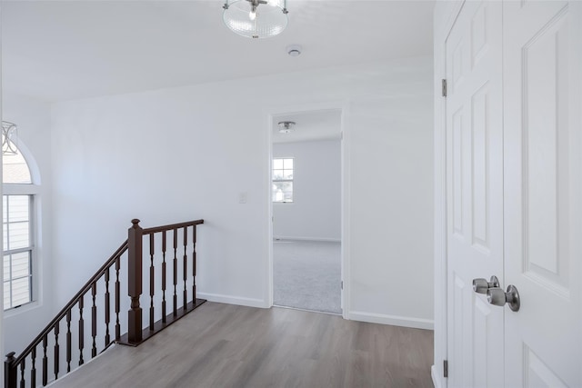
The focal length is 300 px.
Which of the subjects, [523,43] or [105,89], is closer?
[523,43]

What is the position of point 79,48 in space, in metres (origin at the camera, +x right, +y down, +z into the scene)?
(-1.84, -1.27, 2.60)

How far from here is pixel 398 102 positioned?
2.75 meters

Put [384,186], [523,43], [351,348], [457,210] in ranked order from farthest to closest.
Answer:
[384,186] → [351,348] → [457,210] → [523,43]

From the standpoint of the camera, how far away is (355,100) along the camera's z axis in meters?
2.88

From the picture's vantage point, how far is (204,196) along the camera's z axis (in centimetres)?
342

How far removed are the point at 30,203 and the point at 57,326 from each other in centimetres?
187

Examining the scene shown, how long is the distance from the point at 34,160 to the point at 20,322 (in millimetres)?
2100

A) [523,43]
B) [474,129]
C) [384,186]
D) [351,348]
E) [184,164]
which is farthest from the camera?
[184,164]

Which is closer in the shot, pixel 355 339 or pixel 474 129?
pixel 474 129

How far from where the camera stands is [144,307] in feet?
12.1

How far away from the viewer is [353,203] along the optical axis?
2881mm

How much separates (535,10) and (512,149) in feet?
1.15

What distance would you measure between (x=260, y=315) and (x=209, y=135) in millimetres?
2012

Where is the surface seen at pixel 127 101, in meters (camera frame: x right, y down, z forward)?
(-2.06, -1.17, 3.76)

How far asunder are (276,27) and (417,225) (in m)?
2.02

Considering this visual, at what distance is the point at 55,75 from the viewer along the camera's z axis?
3199 mm

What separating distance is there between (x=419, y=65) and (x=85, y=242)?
14.9 ft

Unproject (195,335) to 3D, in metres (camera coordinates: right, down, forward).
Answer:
(-0.82, 1.21, 2.54)

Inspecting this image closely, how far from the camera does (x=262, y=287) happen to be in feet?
10.4

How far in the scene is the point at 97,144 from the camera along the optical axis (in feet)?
12.9

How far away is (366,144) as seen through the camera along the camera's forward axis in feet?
9.30

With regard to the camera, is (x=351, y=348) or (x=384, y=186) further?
(x=384, y=186)
